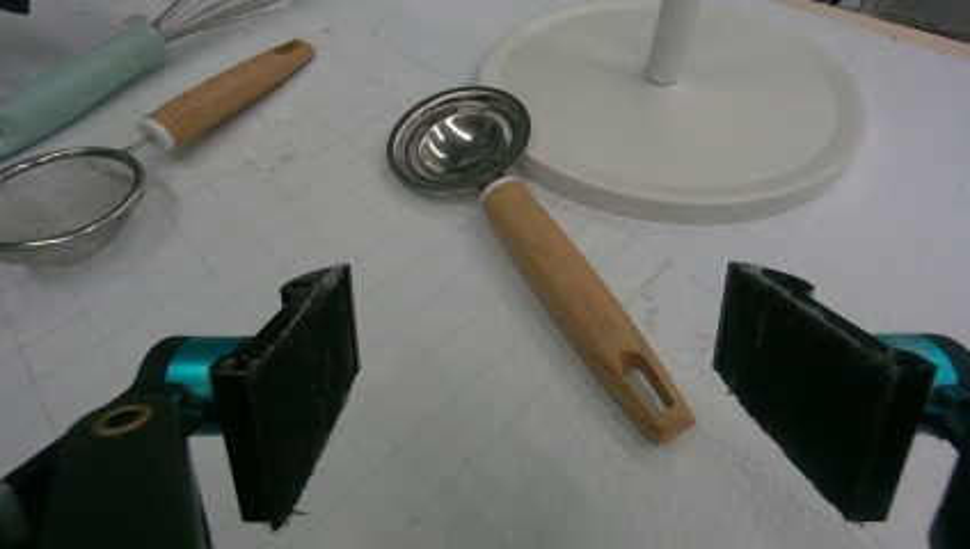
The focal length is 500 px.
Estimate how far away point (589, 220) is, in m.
0.227
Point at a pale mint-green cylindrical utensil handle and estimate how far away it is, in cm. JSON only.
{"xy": [42, 108], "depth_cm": 27.2}
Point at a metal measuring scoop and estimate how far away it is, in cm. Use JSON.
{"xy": [458, 136], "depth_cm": 25.1}
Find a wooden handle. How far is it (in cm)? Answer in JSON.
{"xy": [584, 307], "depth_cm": 17.8}
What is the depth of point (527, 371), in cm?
18.1
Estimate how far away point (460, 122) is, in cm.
25.7
